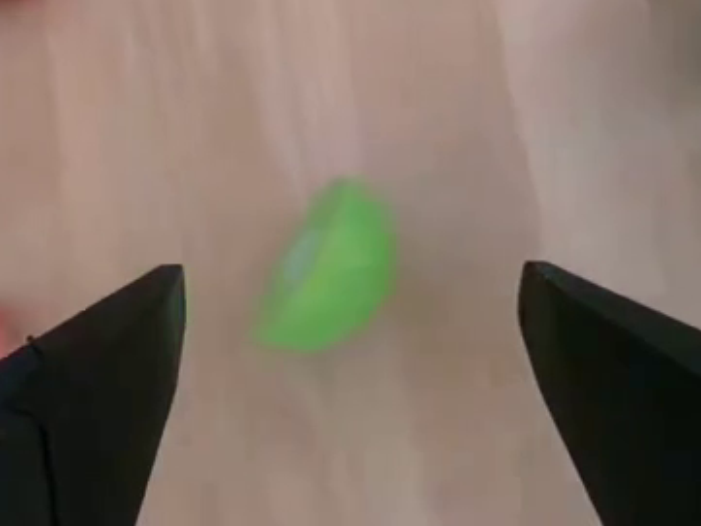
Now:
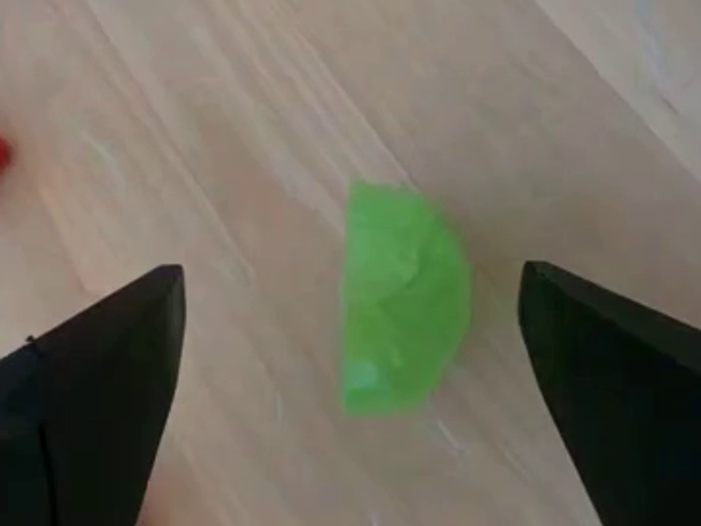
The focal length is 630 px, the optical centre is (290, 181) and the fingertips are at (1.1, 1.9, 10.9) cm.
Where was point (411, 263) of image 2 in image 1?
[368, 255]
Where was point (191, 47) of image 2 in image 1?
out of view
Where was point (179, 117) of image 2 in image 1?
[210, 45]
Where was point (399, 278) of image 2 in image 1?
[356, 262]
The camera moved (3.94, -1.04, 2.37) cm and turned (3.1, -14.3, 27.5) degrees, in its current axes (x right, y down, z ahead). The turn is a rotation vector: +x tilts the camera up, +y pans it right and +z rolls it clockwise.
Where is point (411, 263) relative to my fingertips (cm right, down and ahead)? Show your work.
Match in image 1: (368, 255)
Lens distortion: small
With the camera's turn undone = (368, 255) rotated by (-3.1, 14.3, -27.5) degrees = (568, 208)
Shift in x = 568 − 411 = 157 px
Pixels from centre = 568 − 290 = 278 px
Depth = (focal length × move right − pixels from centre × move ahead) ÷ shift = (630 × 3.94 − 278 × 2.37) ÷ 157 = (2482.2 − 658.86) ÷ 157 = 1823.34 ÷ 157 = 11.6 cm
Right of the camera = (x − centre x) × depth ÷ focal length = (411 − 290) × 11.6 ÷ 630 = 2.2 cm
Down from the camera = (y − centre y) × depth ÷ focal length = (263 − 181) × 11.6 ÷ 630 = 1.5 cm
From the fingertips = (right, down, depth) − fingertips = (2.2, 1.5, 11.6) − (1.1, 1.9, 10.9) = (1.1, -0.4, 0.7) cm
Between the fingers? maybe
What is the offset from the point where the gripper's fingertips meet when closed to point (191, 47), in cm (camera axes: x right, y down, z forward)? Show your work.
Match in image 1: out of view, so can't triangulate
Depth ≈ 17.7 cm
Right of the camera = (x − centre x) × depth ÷ focal length = (191 − 290) × 17.7 ÷ 630 = -2.8 cm
Down from the camera = (y − centre y) × depth ÷ focal length = (47 − 181) × 17.7 ÷ 630 = -3.8 cm
From the fingertips = (right, down, depth) − fingertips = (-2.8, -3.8, 17.7) − (1.1, 1.9, 10.9) = (-3.9, -5.7, 6.8) cm
Between the fingers? no
